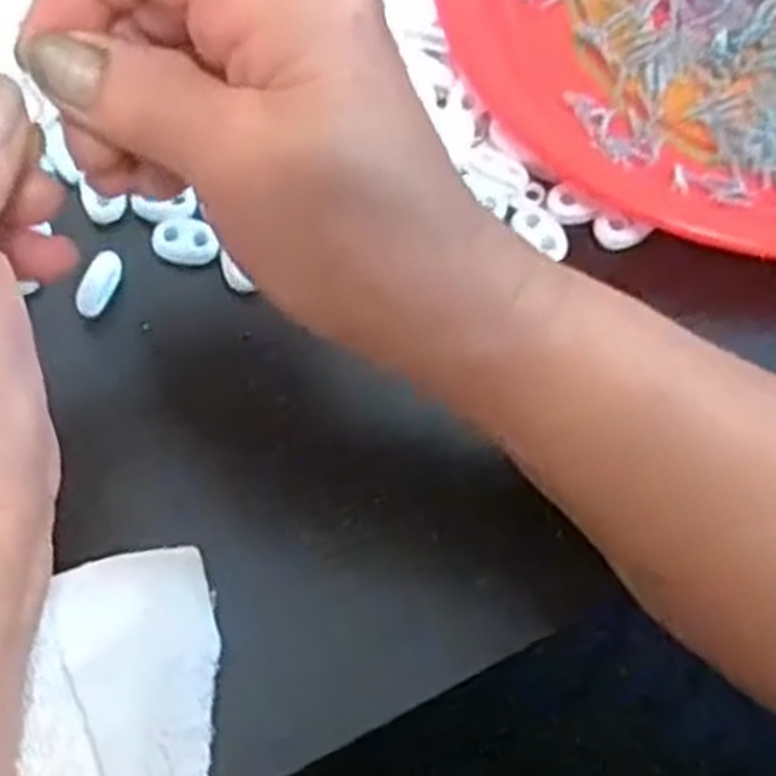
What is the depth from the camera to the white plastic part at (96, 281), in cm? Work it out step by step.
Edges: (115, 253), (82, 318)
Actual span across the view ≈ 2.4 cm
Apparent span = √((115 − 82)² + (318 − 253)²) = 73 px
Focal length ≈ 1050 px
Distance from the camera = focal length × actual span ÷ apparent span = 1050 × 2.4 ÷ 73 = 34.5 cm
